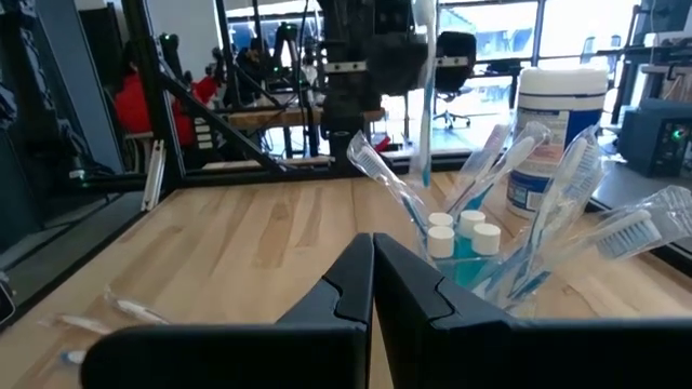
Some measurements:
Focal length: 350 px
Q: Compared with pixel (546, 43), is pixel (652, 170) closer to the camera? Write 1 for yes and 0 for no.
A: 1
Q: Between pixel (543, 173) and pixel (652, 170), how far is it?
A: 118.6 inches
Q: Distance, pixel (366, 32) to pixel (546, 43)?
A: 173.7 inches
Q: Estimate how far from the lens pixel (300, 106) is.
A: 68.8 inches
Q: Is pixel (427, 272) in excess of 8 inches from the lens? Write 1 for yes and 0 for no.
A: 0
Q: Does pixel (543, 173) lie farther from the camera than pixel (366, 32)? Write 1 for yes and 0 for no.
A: 1
